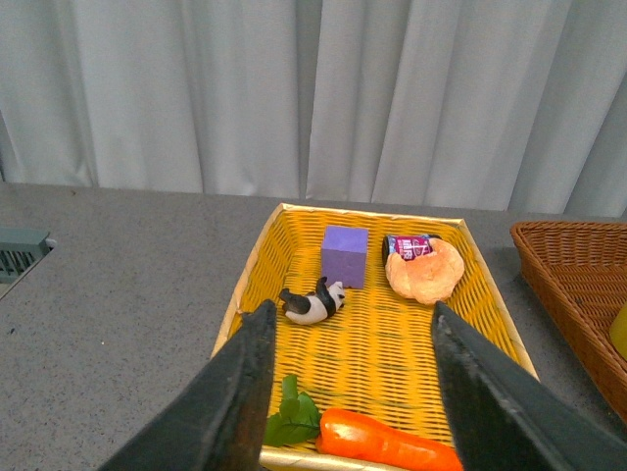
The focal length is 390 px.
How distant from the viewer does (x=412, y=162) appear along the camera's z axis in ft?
2.24

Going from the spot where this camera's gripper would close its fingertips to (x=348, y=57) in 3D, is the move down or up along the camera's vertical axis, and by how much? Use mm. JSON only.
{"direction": "up", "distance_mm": 293}

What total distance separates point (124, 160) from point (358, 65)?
0.44 metres

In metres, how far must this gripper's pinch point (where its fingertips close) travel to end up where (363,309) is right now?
0.39

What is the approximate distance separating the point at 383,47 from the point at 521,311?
0.43m

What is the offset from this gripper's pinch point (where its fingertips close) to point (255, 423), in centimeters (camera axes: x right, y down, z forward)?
(-2.2, 1.9, -2.1)

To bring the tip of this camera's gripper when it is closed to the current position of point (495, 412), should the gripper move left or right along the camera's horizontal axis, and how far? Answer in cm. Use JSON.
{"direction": "right", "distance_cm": 2.3}

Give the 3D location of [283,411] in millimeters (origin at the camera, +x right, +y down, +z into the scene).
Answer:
(-24, 137, 315)

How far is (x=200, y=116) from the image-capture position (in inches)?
26.53

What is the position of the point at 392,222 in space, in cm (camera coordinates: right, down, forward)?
(11.7, -2.8, 57.6)

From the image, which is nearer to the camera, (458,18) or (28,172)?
(458,18)

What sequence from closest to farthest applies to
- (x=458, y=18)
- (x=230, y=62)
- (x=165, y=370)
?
(x=165, y=370) < (x=458, y=18) < (x=230, y=62)

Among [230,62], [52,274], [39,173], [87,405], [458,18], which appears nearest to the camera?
[87,405]

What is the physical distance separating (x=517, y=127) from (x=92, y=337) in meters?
0.70

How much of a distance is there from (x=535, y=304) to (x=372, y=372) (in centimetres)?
26.2

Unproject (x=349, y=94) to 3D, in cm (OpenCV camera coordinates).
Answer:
(5.7, -23.1, 61.3)

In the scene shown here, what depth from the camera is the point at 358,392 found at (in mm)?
382

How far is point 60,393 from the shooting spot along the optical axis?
37.6 cm

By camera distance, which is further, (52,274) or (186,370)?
(52,274)

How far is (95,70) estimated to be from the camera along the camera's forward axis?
623 millimetres

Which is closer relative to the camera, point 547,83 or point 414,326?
point 414,326

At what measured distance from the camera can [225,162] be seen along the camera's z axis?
718 millimetres

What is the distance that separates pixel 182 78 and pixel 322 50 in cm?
23.2

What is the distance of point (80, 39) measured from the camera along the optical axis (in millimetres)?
599

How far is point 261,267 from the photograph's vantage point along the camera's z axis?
473 millimetres

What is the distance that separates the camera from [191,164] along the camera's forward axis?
27.75 inches

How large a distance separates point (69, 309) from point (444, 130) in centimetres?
61.9
